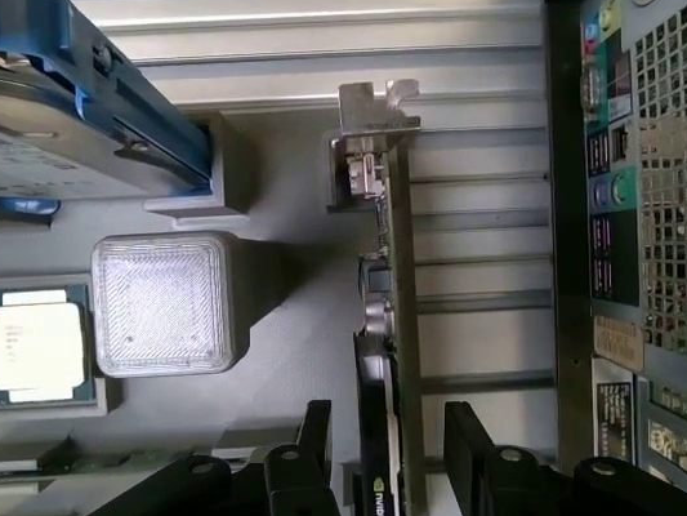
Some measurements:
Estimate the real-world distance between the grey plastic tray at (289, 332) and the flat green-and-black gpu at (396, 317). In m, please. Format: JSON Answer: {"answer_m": 0.087}
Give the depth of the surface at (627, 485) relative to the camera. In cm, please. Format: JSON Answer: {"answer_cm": 9.8}
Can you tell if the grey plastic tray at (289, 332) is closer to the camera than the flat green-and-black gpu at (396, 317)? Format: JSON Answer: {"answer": false}
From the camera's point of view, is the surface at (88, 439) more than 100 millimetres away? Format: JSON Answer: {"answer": true}
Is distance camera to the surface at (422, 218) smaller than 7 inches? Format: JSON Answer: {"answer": false}
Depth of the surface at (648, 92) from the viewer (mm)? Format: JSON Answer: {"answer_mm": 173}
